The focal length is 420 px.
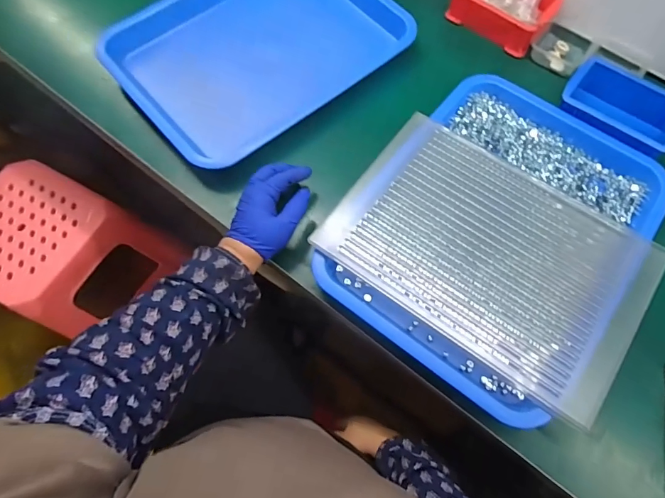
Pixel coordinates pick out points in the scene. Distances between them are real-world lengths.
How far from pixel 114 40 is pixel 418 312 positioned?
0.581 metres

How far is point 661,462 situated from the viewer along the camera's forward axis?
0.389m

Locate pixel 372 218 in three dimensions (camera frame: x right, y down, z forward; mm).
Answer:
(48, -35, 479)

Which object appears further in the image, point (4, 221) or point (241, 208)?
point (4, 221)

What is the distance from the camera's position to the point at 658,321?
0.443 metres

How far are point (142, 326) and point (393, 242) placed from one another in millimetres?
262

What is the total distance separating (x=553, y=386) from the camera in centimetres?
39.3

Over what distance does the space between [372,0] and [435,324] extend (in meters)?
0.502

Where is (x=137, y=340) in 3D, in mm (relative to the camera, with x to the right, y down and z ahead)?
(-170, 81, 386)

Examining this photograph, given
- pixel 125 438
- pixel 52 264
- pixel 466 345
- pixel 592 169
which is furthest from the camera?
pixel 52 264

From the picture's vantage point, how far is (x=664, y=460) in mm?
389

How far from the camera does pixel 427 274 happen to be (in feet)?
1.473

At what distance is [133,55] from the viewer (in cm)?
64.9

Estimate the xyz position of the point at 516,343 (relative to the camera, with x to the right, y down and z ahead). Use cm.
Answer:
(19.1, 9.8, 41.2)

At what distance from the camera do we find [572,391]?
15.09 inches

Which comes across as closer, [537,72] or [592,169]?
[592,169]

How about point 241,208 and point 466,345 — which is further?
point 241,208

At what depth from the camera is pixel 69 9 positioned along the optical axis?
107.0cm

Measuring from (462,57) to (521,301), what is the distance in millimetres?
427

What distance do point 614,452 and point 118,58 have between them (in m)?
0.810

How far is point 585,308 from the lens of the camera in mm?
425

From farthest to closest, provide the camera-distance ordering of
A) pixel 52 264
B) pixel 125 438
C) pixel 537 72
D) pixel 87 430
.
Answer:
pixel 52 264
pixel 537 72
pixel 125 438
pixel 87 430

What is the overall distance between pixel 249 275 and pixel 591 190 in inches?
17.30
